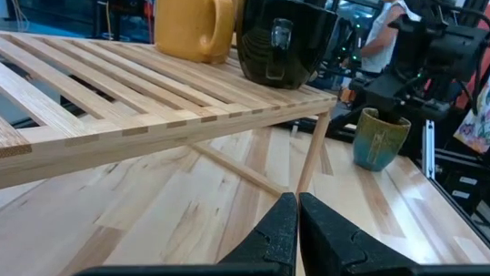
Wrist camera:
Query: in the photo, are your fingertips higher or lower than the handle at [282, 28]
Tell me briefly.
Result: The fingertips are lower in the photo.
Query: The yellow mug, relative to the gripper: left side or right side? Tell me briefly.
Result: Confirmed: left.
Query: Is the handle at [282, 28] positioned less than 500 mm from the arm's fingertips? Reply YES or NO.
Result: YES
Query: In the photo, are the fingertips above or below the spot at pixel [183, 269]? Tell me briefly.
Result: In the photo, the fingertips are above the spot at pixel [183, 269].
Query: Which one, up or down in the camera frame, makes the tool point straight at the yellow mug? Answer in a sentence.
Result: Camera frame says up.
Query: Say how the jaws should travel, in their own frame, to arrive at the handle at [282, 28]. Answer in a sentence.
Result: Go 1 mm to the right, 74 mm up and 219 mm forward.
